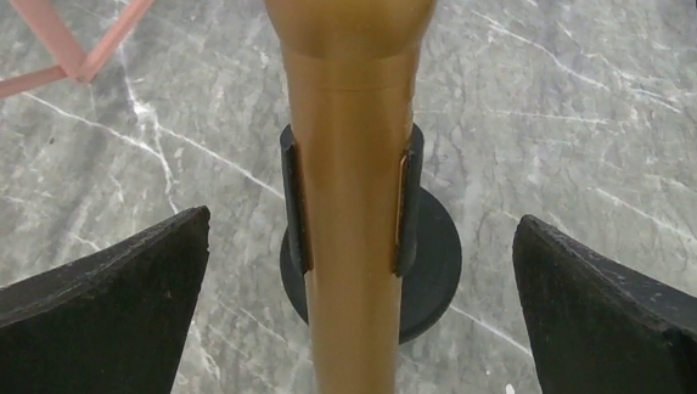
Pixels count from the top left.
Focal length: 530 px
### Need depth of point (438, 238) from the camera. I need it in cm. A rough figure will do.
approximately 34 cm

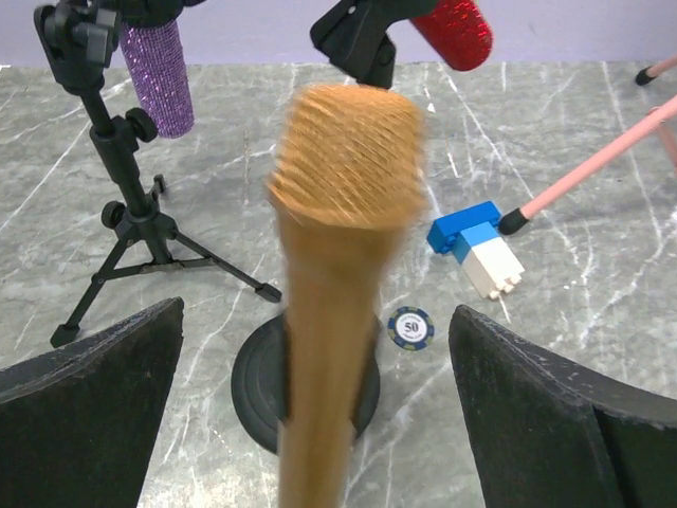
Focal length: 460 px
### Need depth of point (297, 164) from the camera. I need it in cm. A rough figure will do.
approximately 13 cm

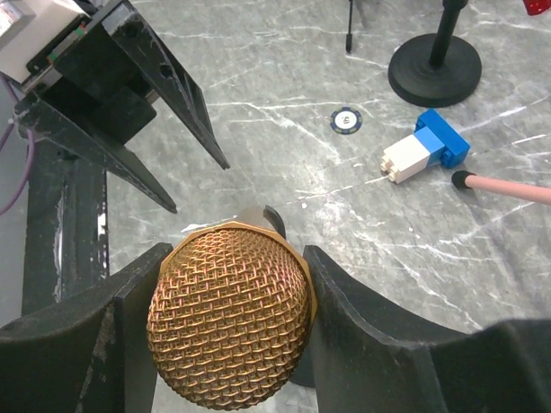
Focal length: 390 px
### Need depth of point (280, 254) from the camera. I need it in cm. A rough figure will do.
approximately 11 cm

